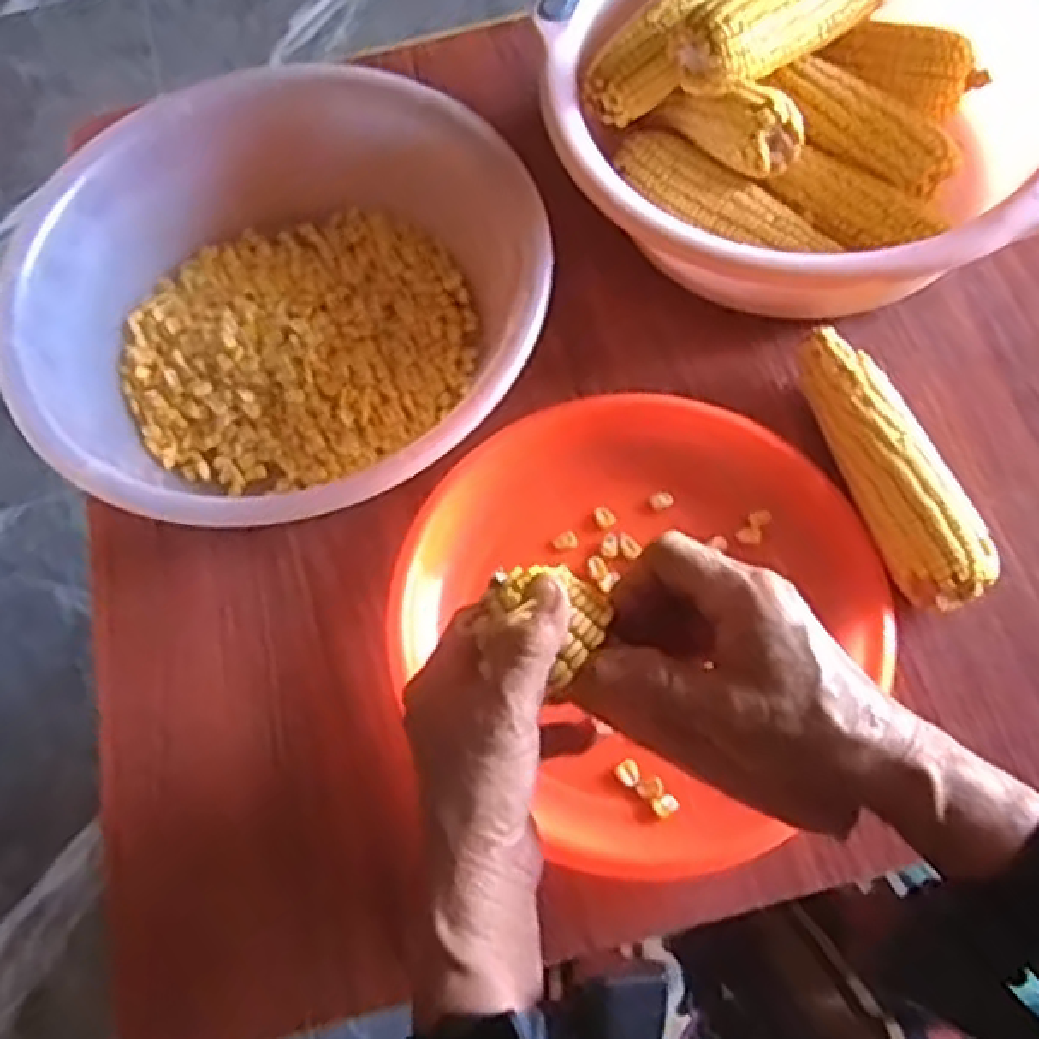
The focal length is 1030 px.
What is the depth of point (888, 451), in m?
0.499
